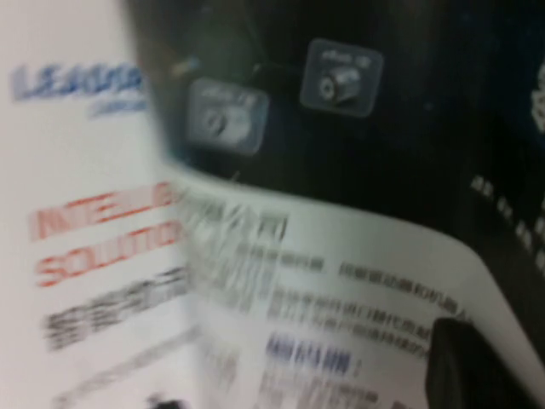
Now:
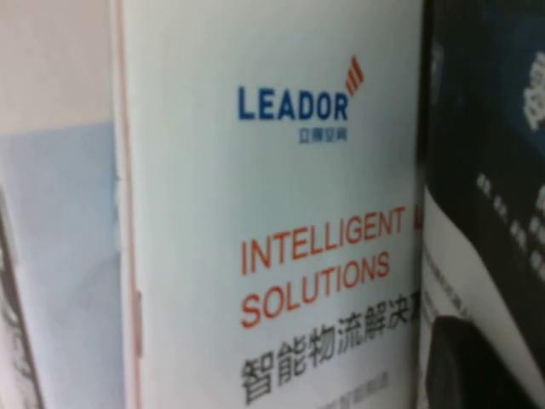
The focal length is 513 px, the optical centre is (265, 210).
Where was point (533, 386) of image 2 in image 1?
on the gripper
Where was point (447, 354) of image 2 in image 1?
on the gripper
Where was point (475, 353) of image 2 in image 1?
on the gripper
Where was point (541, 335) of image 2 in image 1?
on the gripper
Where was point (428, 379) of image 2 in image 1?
on the gripper
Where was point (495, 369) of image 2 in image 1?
on the gripper
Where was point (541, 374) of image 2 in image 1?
on the gripper
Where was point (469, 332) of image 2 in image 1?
on the gripper
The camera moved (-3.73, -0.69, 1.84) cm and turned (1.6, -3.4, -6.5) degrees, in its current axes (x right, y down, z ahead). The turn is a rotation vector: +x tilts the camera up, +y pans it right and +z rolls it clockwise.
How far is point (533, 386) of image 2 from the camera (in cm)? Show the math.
Same point in image 1: it moves with the camera, so can't triangulate
Estimated depth ≈ 8.9 cm
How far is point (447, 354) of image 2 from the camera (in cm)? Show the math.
Same point in image 1: it moves with the camera, so can't triangulate
Estimated depth ≈ 9.9 cm
